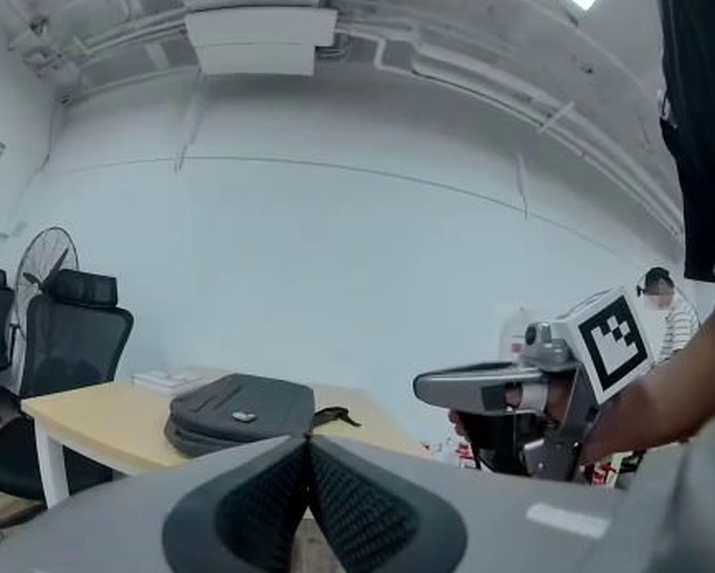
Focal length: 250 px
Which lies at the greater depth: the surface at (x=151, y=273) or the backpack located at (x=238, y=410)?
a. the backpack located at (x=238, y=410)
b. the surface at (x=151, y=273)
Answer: b. the surface at (x=151, y=273)
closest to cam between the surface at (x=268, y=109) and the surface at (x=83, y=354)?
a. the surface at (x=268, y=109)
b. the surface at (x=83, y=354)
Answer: b. the surface at (x=83, y=354)
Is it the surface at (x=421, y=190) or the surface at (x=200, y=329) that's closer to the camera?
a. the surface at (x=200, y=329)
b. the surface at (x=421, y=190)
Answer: a. the surface at (x=200, y=329)
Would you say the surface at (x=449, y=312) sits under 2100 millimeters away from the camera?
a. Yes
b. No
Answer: a. Yes
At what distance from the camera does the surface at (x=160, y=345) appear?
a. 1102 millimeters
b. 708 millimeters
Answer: a. 1102 millimeters
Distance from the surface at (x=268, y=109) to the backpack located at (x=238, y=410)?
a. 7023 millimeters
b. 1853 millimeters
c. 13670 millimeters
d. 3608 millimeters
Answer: b. 1853 millimeters
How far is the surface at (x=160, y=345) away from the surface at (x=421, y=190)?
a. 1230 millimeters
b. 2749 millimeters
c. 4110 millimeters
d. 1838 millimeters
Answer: d. 1838 millimeters
